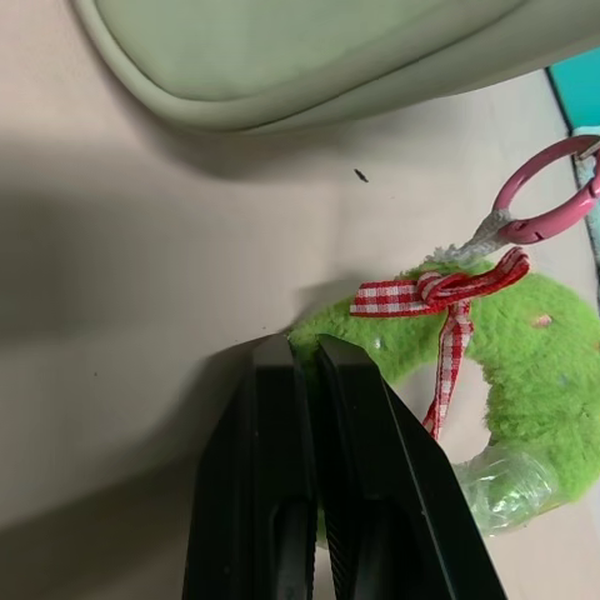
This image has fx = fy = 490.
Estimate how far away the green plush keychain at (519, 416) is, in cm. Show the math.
True span: about 6.3 cm
Endpoints: (400, 278), (584, 492)
Span in pixels = sqrt((584 - 400)^2 + (492 - 278)^2) = 282 px
Distance from the camera = focal length * true span / span in pixels = 490 * 6.3 / 282 = 10.9 cm
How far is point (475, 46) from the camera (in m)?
0.067
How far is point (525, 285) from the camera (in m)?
0.107
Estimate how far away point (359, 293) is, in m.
0.103
